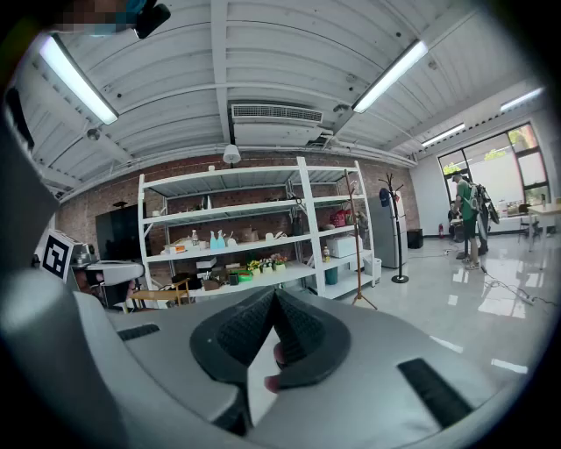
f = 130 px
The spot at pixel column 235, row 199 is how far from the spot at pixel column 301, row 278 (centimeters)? About 165 cm
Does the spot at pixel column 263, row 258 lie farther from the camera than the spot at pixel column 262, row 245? Yep
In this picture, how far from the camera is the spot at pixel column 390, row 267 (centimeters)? About 215 cm
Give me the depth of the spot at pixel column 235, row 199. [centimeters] About 198 cm
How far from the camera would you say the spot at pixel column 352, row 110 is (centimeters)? About 151 cm
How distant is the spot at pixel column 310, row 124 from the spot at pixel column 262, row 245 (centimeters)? About 190 cm
